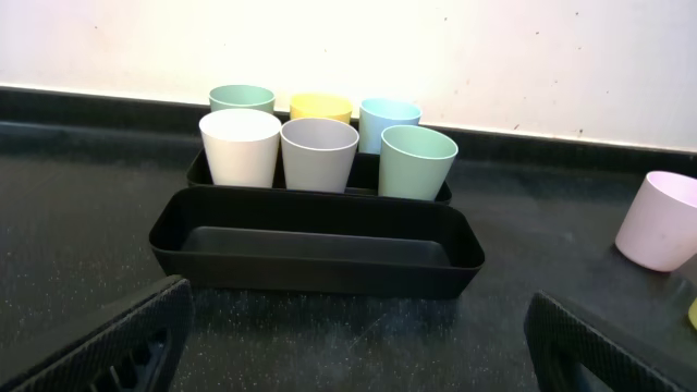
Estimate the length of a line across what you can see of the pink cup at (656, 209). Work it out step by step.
True size: about 10.2 cm
Opposite edges: (656, 171), (656, 270)
Apparent size = 270 - 171 = 99 px
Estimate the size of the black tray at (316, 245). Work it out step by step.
True size: about 26.2 cm
Opposite edges: (150, 233), (481, 251)
Apparent size = sqrt((481 - 150)^2 + (251 - 233)^2) = 331 px
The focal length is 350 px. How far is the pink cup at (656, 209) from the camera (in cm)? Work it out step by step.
Distance from the camera = focal length * true size / apparent size = 350 * 10.2 / 99 = 36.1 cm
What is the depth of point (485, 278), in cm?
32.1
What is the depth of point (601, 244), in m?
0.384
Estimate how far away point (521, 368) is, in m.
0.248
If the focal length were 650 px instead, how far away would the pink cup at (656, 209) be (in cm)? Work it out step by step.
Distance from the camera = focal length * true size / apparent size = 650 * 10.2 / 99 = 67.0 cm
